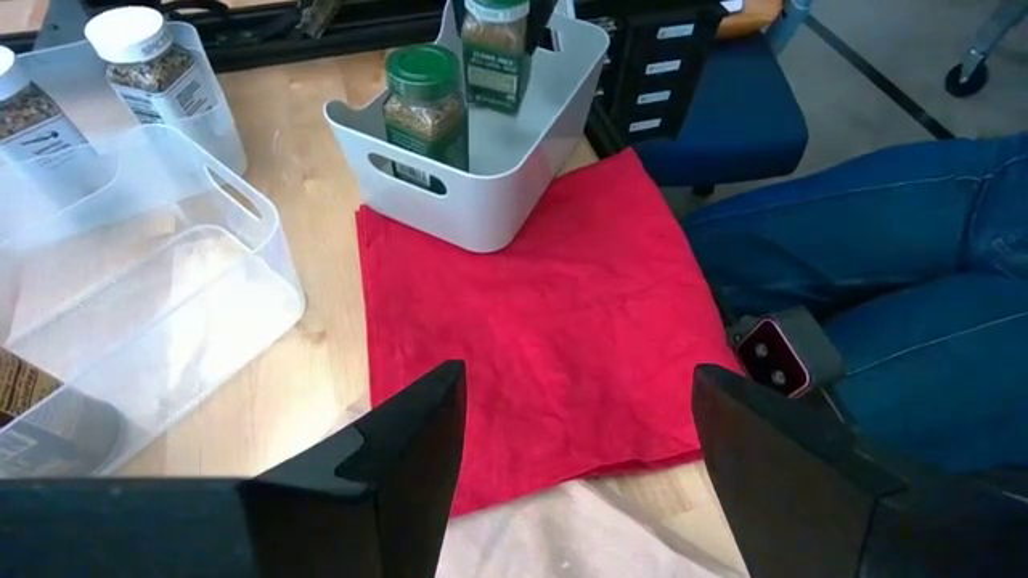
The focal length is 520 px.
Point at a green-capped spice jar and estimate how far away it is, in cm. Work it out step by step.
Pixel: (426, 111)
Edges: (384, 107), (465, 107)
Size in the image = 465 - 384 = 81 px
Actual size ≈ 5.0 cm
Depth = focal length × actual size / size in the image = 520 × 5.0 / 81 = 32.1 cm
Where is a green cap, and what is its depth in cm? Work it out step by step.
Pixel: (423, 66)
Edges: (387, 73), (458, 73)
Size in the image = 458 - 387 = 71 px
Actual size ≈ 4.2 cm
Depth = focal length × actual size / size in the image = 520 × 4.2 / 71 = 30.8 cm
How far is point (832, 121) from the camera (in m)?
1.664
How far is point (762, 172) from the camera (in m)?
0.930
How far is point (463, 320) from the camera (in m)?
0.335
